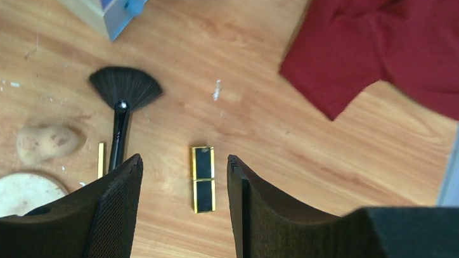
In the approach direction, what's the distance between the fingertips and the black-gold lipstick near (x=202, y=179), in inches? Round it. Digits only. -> 3
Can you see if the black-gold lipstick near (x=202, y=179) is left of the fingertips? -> no
